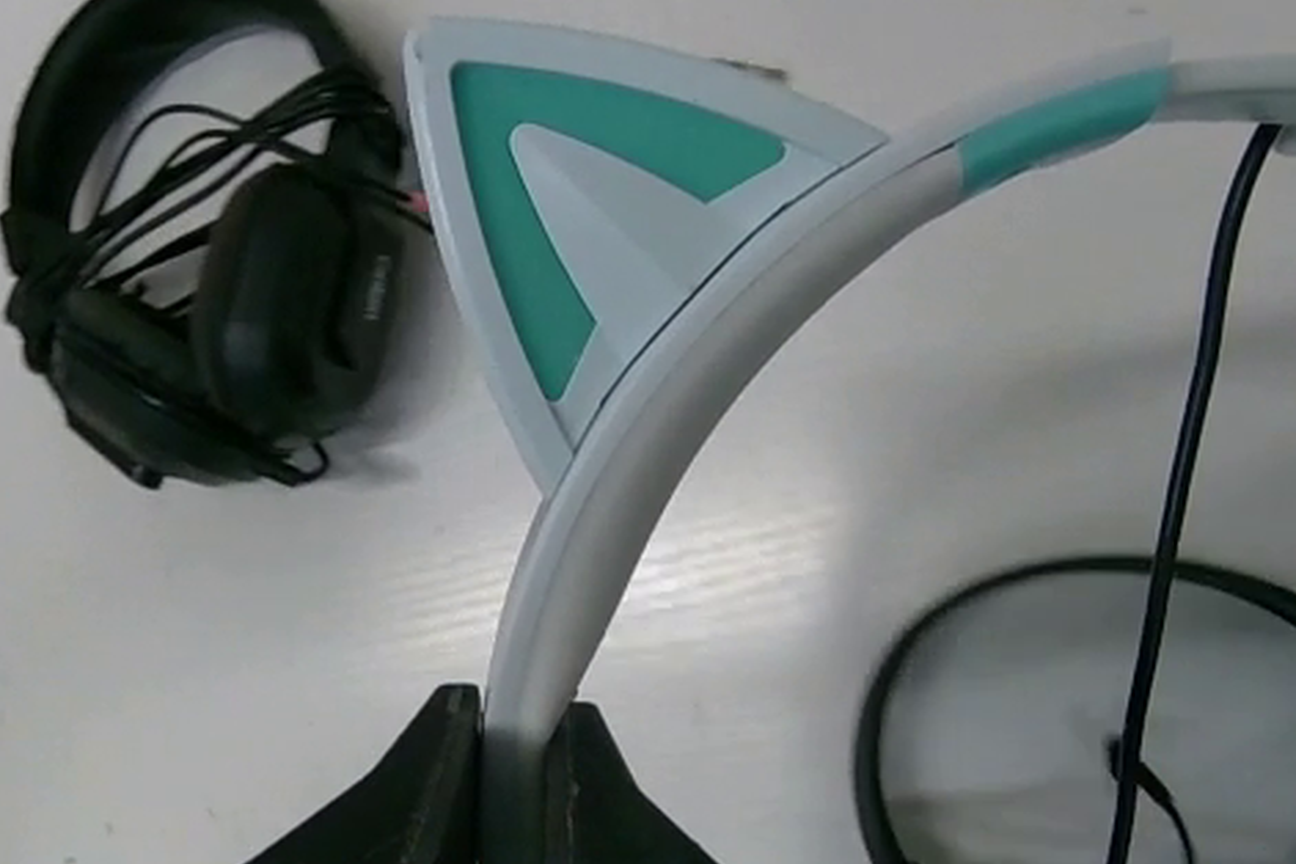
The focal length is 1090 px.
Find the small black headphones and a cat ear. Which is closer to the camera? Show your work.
Small black headphones: at (210, 386), depth: about 33.7 cm
Cat ear: at (595, 166), depth: about 11.5 cm
Comparison: 11.5 < 33.7
Closer: cat ear
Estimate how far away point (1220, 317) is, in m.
0.303
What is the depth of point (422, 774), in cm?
11.1
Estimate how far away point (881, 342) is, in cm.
33.6
